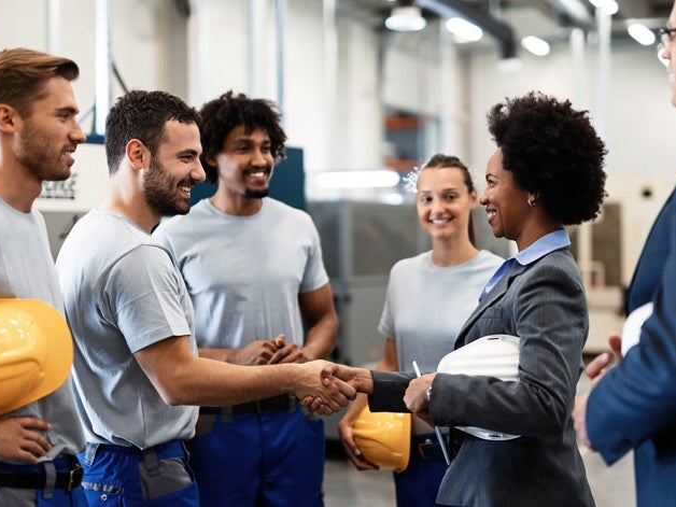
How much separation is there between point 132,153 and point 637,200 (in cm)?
755

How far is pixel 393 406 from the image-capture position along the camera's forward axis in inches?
77.0

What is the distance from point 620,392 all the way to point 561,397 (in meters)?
0.34

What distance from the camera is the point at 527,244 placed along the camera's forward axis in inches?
72.7

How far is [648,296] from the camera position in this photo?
1370mm

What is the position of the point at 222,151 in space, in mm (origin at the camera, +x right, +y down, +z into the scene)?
(-356, -315, 2825)

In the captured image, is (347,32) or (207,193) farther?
(347,32)

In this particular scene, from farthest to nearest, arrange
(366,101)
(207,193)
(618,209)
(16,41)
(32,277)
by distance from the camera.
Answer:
(366,101)
(618,209)
(16,41)
(207,193)
(32,277)

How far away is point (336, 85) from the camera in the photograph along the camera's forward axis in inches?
393

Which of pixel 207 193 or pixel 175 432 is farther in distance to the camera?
pixel 207 193

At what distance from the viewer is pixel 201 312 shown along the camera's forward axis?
2.68 metres

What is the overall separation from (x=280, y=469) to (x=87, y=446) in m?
0.65

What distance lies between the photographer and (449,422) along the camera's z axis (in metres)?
1.68

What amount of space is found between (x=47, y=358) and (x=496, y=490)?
0.86m

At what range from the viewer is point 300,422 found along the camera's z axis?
2665 millimetres

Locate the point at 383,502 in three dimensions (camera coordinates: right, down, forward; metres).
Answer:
(0.24, 1.30, 4.77)

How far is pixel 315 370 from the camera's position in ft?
7.28

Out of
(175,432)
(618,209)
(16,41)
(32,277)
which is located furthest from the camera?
(618,209)

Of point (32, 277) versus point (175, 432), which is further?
point (175, 432)

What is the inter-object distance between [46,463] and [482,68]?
1185 centimetres

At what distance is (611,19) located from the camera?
37.2ft

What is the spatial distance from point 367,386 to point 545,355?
19.1 inches

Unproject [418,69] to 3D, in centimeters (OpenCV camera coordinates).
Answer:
(103, -237, 1171)
